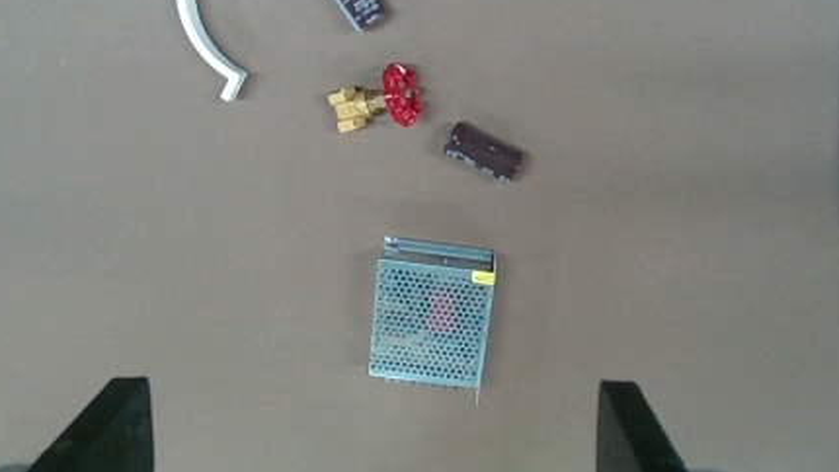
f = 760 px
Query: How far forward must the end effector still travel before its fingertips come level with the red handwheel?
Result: 44.5cm
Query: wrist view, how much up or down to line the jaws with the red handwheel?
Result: Up 6.2cm
